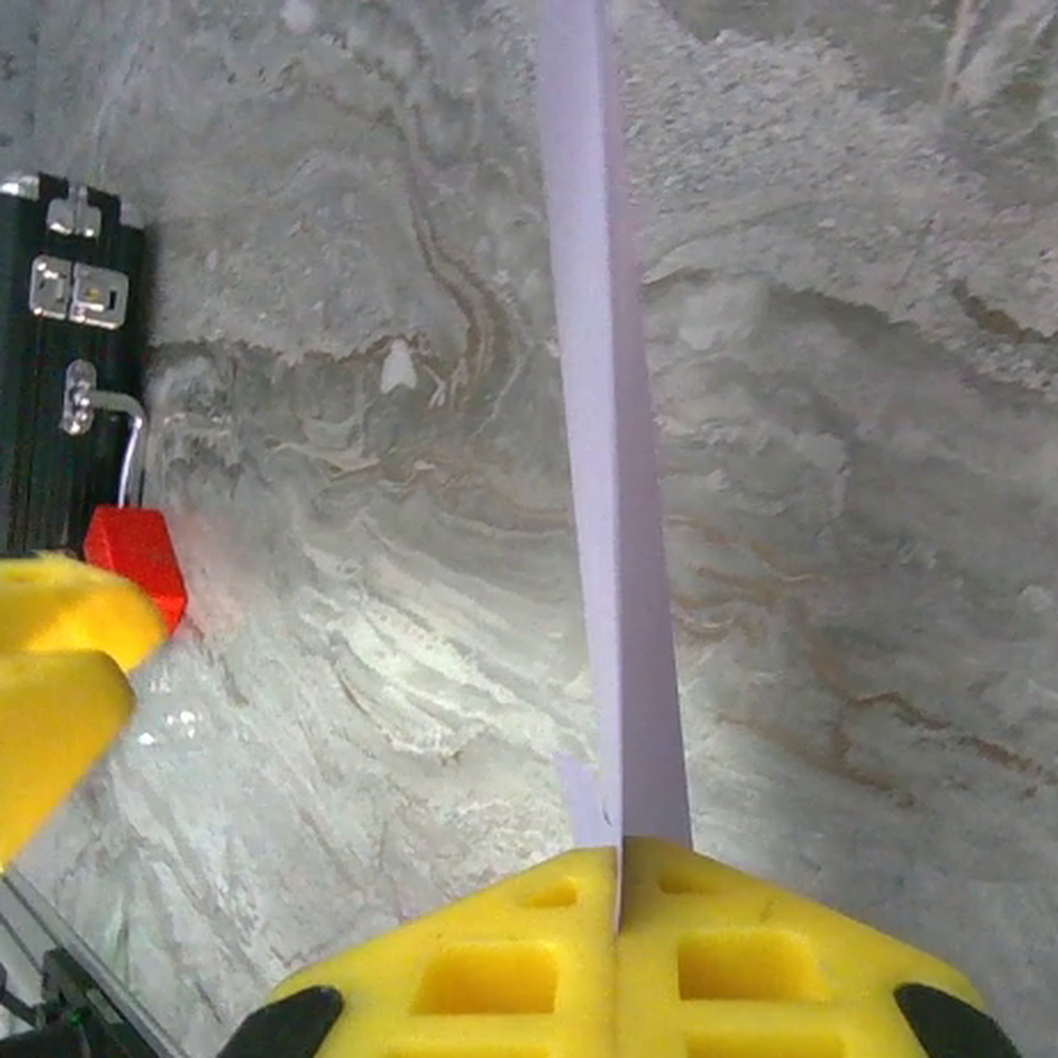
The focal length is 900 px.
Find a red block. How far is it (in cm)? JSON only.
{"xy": [129, 539], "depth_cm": 42.1}
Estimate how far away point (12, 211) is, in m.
0.413
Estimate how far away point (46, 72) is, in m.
0.649
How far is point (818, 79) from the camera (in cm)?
18.6
